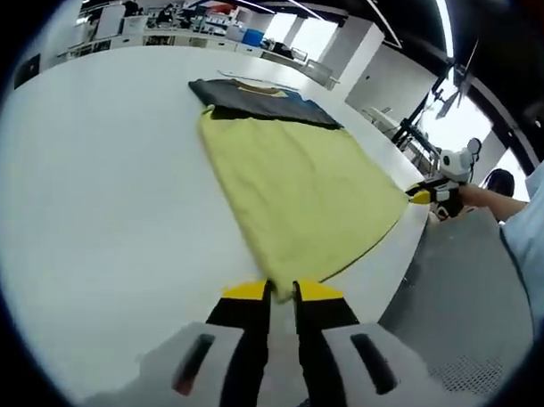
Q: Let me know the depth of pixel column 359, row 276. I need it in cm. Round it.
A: 16 cm.
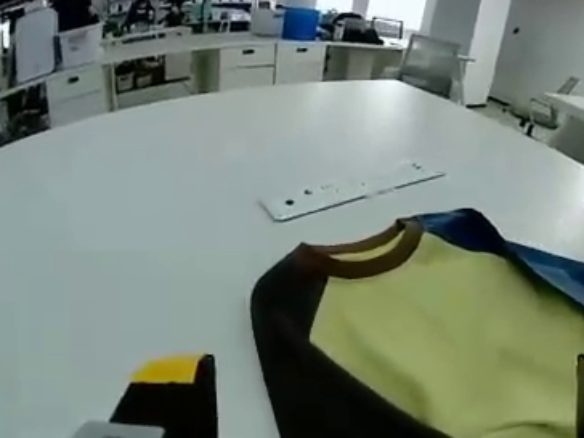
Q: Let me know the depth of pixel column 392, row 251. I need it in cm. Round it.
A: 33 cm.
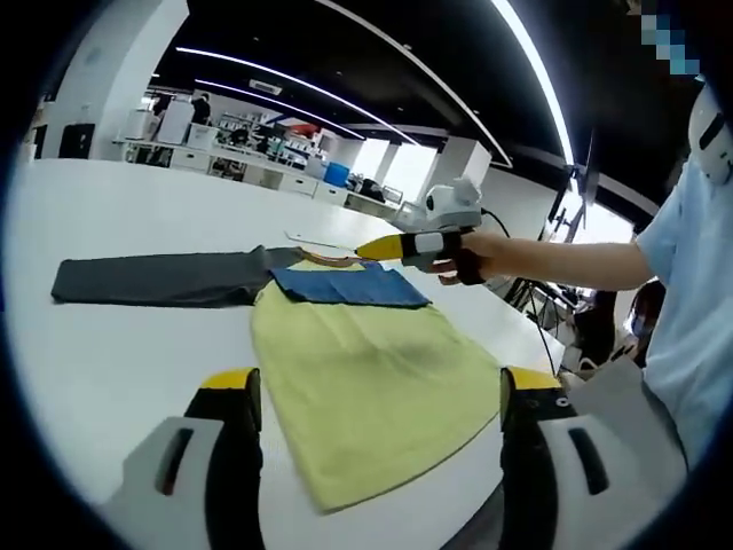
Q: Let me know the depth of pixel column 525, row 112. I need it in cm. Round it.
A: 236 cm.
